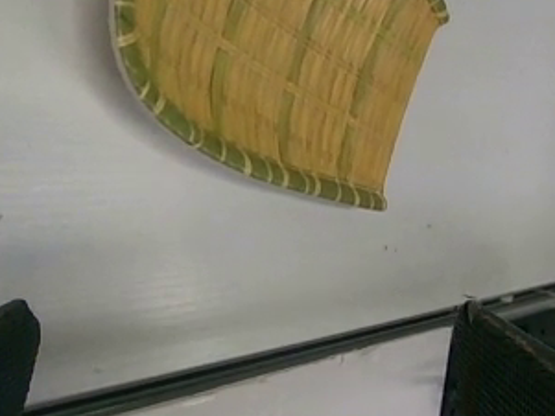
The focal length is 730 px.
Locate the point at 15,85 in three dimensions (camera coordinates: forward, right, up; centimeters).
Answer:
(28.0, -10.1, 4.7)

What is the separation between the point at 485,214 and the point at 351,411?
194 millimetres

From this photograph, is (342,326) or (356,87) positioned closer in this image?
(356,87)

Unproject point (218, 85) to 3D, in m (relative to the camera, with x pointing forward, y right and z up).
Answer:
(0.336, -0.027, 0.056)

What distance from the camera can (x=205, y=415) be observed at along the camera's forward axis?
36.9cm

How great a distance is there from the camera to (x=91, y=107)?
0.999ft

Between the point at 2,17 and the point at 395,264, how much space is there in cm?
29.8

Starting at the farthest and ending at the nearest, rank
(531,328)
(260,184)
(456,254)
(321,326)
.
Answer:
(531,328) → (456,254) → (321,326) → (260,184)

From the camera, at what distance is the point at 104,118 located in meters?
0.309

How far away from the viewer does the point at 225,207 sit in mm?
366

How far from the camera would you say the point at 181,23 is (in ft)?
1.038

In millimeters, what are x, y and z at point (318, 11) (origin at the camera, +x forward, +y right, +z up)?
(377, 21, 101)

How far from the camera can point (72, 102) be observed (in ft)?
0.977

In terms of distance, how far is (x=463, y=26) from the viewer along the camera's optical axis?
49.5cm

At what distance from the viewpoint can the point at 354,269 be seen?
45.1cm

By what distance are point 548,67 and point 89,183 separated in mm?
426

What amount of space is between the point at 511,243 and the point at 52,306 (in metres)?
0.411

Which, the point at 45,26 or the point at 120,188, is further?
the point at 120,188

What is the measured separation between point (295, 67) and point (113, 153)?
11.0 centimetres

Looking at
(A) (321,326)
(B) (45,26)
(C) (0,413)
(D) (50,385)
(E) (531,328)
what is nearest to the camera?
(C) (0,413)

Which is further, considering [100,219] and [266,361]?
[266,361]

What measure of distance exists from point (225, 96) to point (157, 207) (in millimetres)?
60

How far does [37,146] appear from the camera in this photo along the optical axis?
29.0cm
